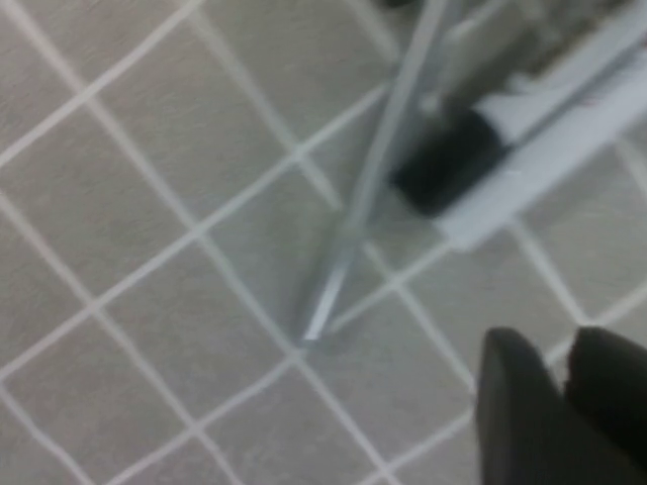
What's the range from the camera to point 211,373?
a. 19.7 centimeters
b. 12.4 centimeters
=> a.
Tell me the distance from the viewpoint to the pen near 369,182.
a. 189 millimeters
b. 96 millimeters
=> a.
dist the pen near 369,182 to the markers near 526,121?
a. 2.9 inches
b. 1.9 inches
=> b.
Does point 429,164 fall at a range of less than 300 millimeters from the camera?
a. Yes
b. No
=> a.
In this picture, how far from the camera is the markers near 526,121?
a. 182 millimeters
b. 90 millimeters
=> a.
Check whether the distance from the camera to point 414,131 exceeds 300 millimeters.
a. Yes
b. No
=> b.
